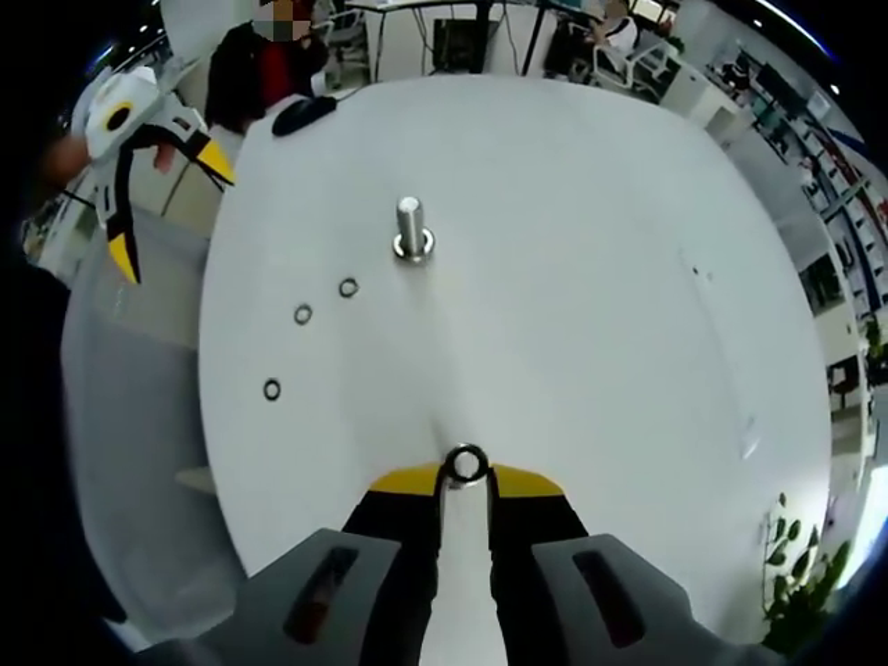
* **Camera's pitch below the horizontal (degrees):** 72°
